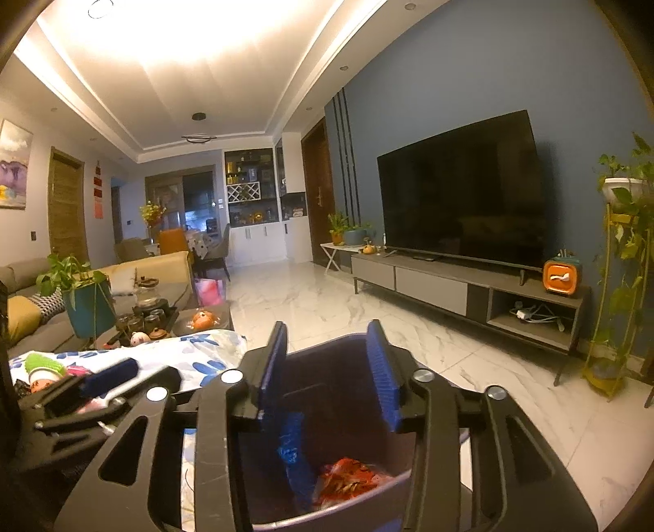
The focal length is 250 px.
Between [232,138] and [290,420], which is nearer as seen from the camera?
[290,420]

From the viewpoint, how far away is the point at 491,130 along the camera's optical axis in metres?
1.016

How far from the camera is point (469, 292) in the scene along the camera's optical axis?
1.166 m

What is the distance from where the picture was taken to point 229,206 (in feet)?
14.897

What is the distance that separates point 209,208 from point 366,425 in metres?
4.934

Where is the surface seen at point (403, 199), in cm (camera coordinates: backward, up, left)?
(-187.6, 54.4, -60.2)

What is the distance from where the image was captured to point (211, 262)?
3.375 metres

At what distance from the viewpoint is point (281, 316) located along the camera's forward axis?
208.2cm

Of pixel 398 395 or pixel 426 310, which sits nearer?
pixel 398 395

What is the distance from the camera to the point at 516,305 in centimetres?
104.9

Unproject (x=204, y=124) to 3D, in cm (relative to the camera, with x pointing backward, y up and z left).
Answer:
(-329.9, 236.7, 200.6)

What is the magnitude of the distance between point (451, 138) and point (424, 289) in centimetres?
97.9

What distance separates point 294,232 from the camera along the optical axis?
456.6 cm

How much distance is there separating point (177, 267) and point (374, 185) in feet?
6.614

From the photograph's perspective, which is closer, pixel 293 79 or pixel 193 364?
pixel 193 364

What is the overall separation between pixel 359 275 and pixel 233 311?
1.247 meters

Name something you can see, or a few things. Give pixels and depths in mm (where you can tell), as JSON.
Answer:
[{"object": "purple-grey bin", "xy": [351, 507]}, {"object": "tea tray", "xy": [142, 319], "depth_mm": 779}, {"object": "marble floor", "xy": [368, 311], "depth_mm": 1955}, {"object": "red snack bag", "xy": [348, 476]}, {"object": "blue foam net", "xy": [292, 451]}, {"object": "plant stand", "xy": [624, 219]}]

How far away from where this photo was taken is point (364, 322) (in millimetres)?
1743
